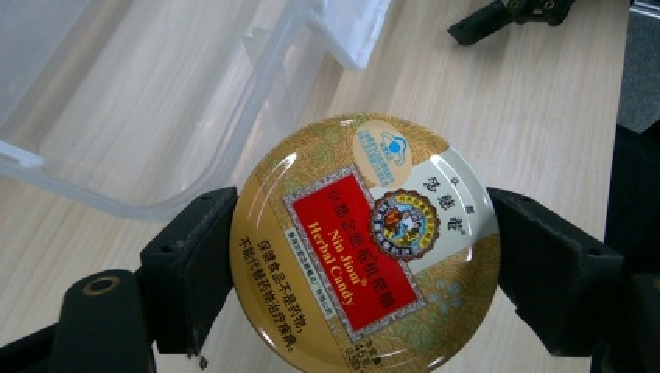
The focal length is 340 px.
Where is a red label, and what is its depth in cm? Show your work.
Pixel: (365, 275)
Edge pixels: (322, 189), (385, 315)
Span in pixels = √((385 − 322)² + (315 − 189)²) = 141 px
Physical span ≈ 3.4 cm
Depth = focal length × physical span ÷ span in pixels = 340 × 3.4 ÷ 141 = 8.2 cm
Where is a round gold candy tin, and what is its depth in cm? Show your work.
Pixel: (365, 250)
Edge pixels: (231, 242), (498, 242)
Span in pixels = 498 − 231 = 267 px
Physical span ≈ 6.7 cm
Depth = focal length × physical span ÷ span in pixels = 340 × 6.7 ÷ 267 = 8.5 cm
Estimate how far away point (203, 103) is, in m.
0.260
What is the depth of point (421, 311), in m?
0.080
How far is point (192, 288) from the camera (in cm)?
6.8
